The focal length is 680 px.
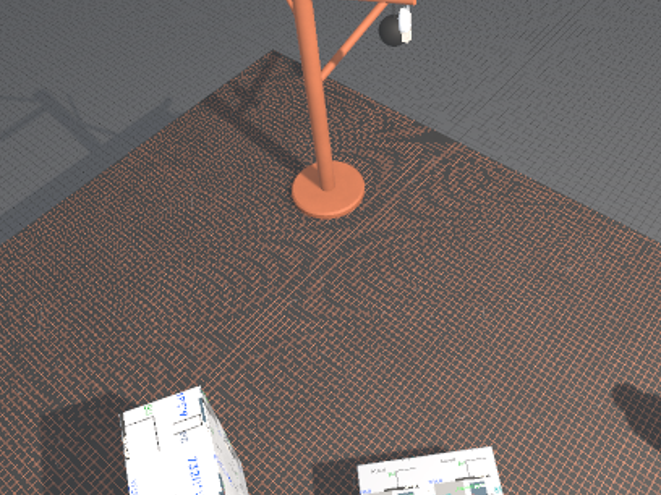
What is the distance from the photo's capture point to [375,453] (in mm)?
776

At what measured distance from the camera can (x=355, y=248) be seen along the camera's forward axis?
94.6 centimetres

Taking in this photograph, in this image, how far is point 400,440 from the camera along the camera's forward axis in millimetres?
781

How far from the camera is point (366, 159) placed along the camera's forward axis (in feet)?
3.427

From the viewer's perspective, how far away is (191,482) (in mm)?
578

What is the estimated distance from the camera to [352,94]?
44.78 inches

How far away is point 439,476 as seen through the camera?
2.201 ft

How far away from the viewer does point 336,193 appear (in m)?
0.990

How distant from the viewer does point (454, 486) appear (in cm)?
66.4
